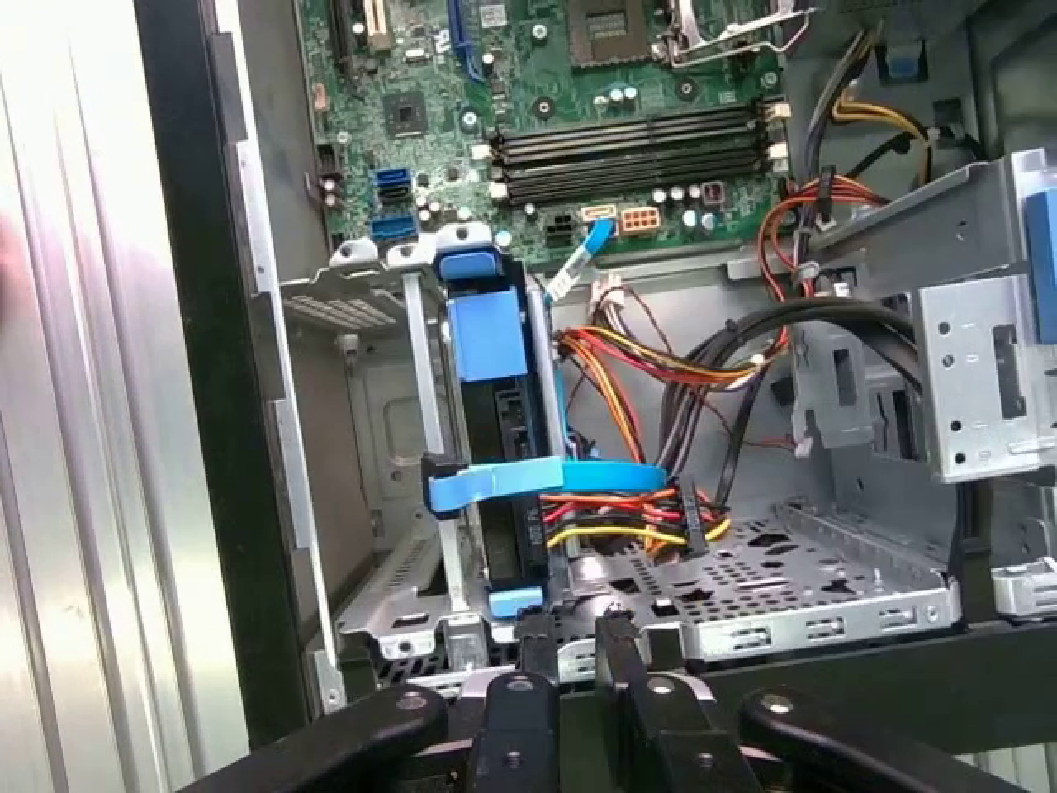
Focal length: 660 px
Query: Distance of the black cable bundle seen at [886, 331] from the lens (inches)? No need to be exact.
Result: approx. 10 in
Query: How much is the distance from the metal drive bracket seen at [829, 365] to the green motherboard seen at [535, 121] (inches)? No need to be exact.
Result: approx. 8 in
